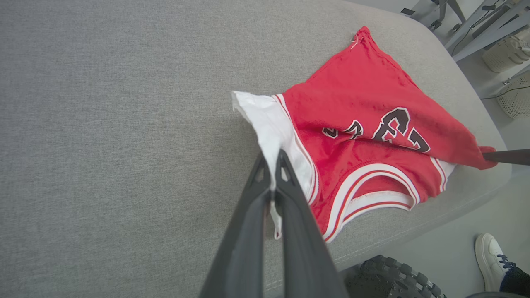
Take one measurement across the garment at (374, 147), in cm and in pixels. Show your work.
Real size ≈ 24.7 cm
Edges: (329, 60), (407, 210)
Size in pixels = √((407 − 329)² + (210 − 60)²) = 169 px
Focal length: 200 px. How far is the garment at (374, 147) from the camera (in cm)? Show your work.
Distance = focal length × real size ÷ size in pixels = 200 × 24.7 ÷ 169 = 29.2 cm
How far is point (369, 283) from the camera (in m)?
0.450
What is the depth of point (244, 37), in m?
0.286
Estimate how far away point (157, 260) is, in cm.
17.4
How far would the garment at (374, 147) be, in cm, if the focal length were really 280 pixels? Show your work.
Distance = focal length × real size ÷ size in pixels = 280 × 24.7 ÷ 169 = 40.9 cm
